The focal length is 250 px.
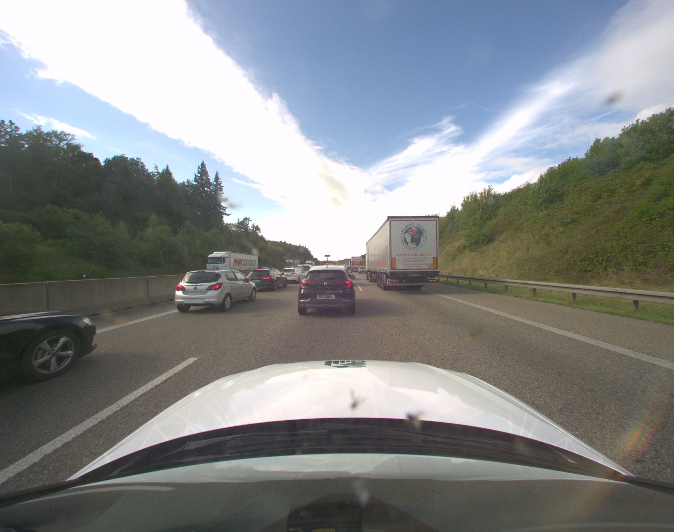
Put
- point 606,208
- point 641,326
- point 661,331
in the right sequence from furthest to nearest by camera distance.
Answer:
point 606,208, point 641,326, point 661,331

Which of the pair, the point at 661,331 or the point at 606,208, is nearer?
the point at 661,331

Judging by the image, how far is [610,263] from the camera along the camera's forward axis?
11.8m

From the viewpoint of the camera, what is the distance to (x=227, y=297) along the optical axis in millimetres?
8773

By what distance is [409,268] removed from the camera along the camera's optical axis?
12717 millimetres

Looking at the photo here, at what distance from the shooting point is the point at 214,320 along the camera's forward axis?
7340 millimetres

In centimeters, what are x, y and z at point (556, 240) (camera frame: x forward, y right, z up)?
(1921, 1633, 182)

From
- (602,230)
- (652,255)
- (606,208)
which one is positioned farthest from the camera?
(606,208)

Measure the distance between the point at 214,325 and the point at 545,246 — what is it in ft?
77.5

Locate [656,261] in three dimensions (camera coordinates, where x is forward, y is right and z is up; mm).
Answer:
(10287, 12856, 128)

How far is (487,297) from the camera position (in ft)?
37.6

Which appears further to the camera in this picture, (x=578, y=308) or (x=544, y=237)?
(x=544, y=237)

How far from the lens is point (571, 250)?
13.6 metres

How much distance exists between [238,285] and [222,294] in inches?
45.4

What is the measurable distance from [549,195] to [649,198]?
1396 centimetres

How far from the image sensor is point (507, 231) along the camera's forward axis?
28927 mm

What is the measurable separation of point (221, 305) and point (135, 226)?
7325 centimetres

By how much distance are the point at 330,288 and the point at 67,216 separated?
160ft

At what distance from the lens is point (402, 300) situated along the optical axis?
11.0 metres

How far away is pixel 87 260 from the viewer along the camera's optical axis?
1228 inches

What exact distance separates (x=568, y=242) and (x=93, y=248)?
155 feet

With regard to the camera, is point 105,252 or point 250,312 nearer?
point 250,312

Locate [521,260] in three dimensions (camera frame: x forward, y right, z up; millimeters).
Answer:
(19895, 14169, 279)
